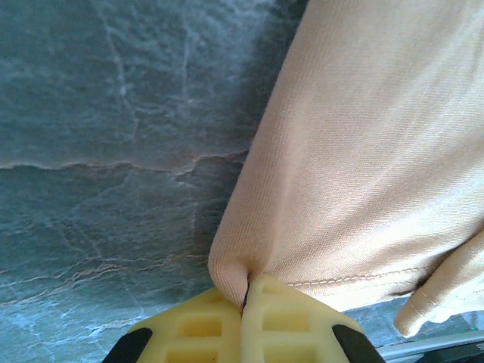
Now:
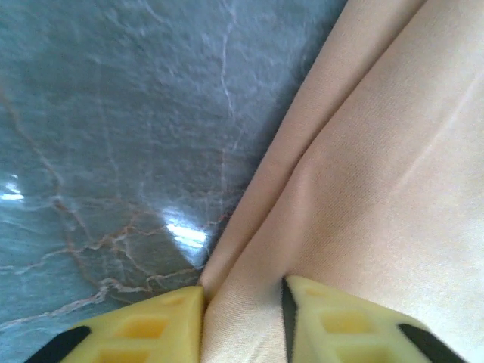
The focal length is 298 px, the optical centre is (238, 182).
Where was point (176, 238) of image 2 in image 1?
moved
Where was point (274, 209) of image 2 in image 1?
moved
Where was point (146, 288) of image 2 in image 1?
moved
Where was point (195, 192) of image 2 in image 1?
moved
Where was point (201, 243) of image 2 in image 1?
moved
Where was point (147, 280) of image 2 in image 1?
moved
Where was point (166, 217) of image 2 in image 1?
moved
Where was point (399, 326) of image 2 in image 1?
on the gripper
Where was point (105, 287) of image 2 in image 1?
moved
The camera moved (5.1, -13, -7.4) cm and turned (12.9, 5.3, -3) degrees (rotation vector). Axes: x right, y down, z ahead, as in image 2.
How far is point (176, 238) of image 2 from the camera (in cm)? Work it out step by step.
Same point in image 1: it moved, so can't triangulate
Estimated depth ≈ 8.2 cm
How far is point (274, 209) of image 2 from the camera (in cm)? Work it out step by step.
Same point in image 1: it moved, so can't triangulate
Estimated depth ≈ 8.3 cm
